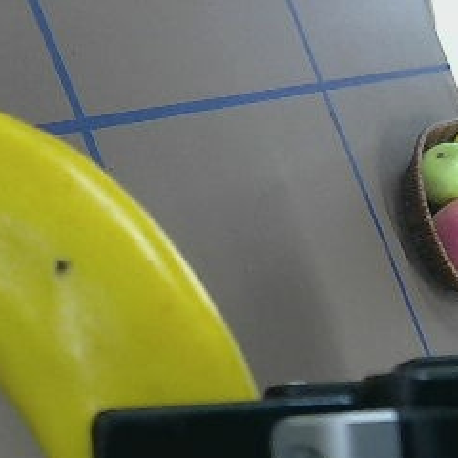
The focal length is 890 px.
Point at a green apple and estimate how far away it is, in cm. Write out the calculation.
Pixel: (447, 163)
Edge pixels: (449, 144), (449, 201)
Apparent span = 201 - 144 = 57 px
True span ≈ 6.7 cm
Distance from the camera = focal length · true span / apparent span = 890 · 6.7 / 57 = 104.6 cm
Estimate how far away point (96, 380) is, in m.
0.152
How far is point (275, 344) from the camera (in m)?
0.774
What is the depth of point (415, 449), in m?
0.116
